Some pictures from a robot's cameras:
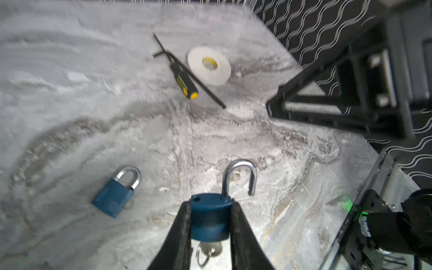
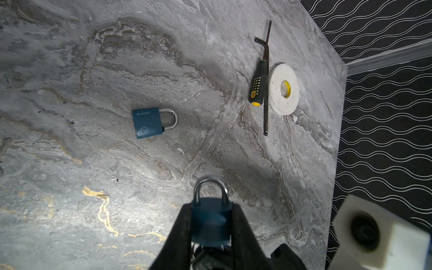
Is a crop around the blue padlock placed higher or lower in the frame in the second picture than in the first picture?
higher
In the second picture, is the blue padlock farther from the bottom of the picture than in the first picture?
yes
